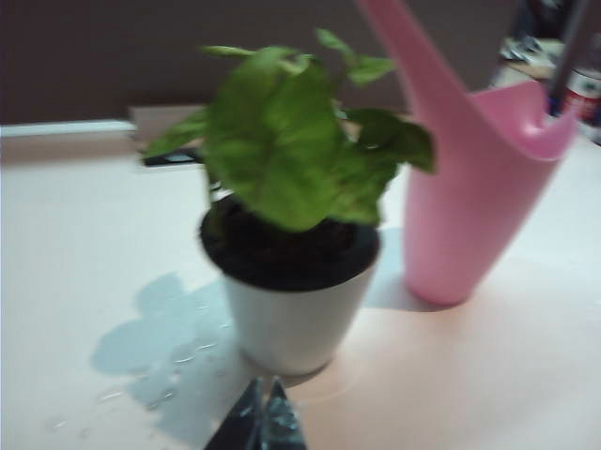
Does the can located at (470, 188) sit beyond the 0.56 metres mark from the camera? No
Depth of the spot at (367, 419) from the viewer, in meters? 0.342 metres
Estimate depth: the bottle located at (588, 88). Answer in meters. 0.926 metres
What distance separates the spot at (537, 163) from the camera, in meters? 0.328 metres
distance from the can located at (470, 188) to the bottle located at (588, 88), in meters? 0.795 metres
Do you think the spot at (104, 217) or the spot at (355, 300) is closer to the camera? The spot at (355, 300)
Estimate how far from the lens the spot at (383, 271) is. Answer in meters. 0.498 metres
Need depth of the spot at (416, 71) from the camera. Answer in meters. 0.286 metres
